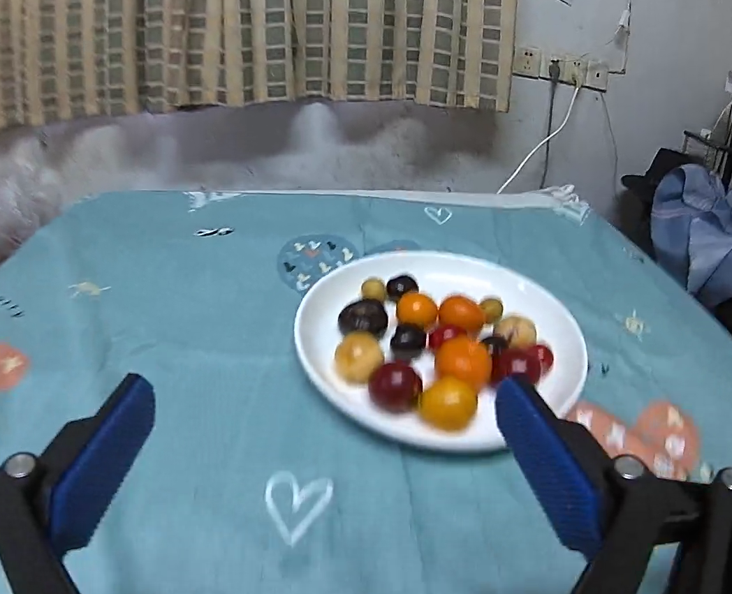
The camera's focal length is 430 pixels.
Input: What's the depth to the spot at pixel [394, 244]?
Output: 52.0 centimeters
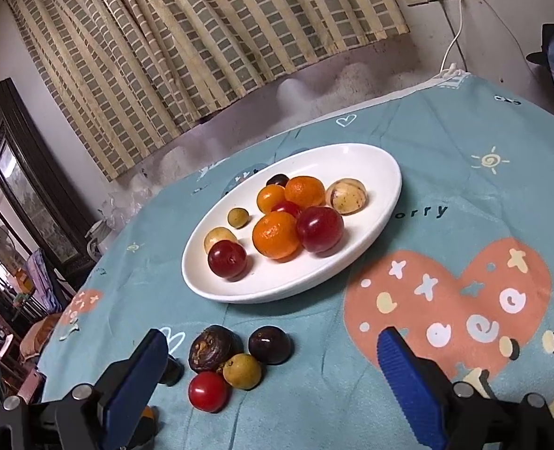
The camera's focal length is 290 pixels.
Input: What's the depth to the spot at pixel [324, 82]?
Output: 96.2 centimeters
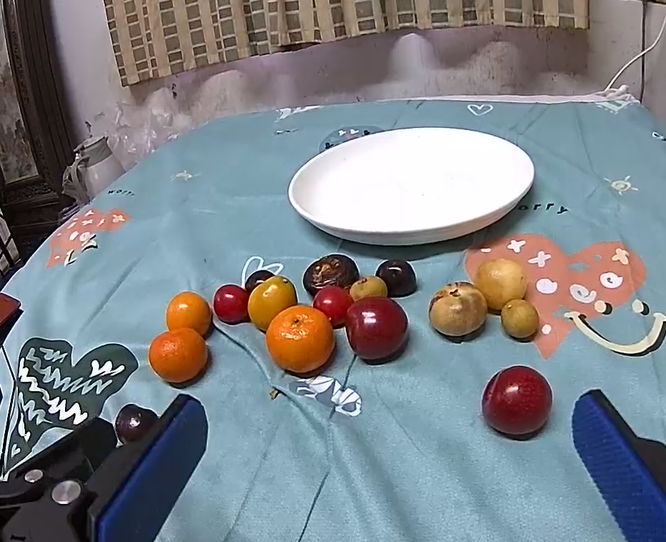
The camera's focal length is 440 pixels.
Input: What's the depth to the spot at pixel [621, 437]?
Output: 7.5 centimeters
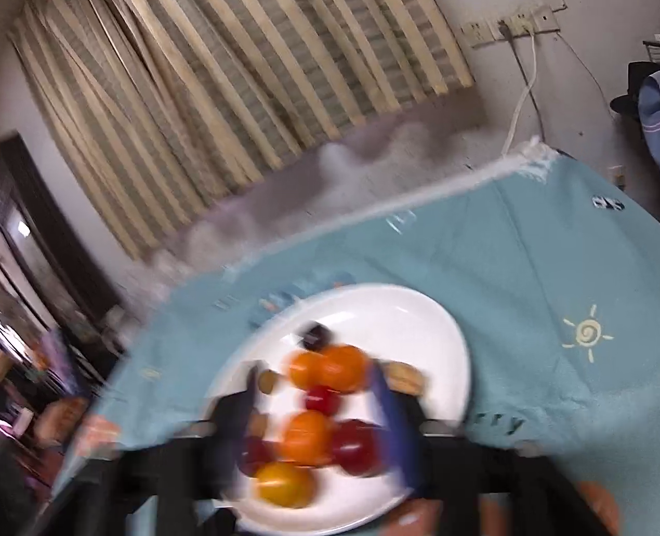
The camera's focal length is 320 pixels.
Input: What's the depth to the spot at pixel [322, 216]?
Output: 109.6 centimeters
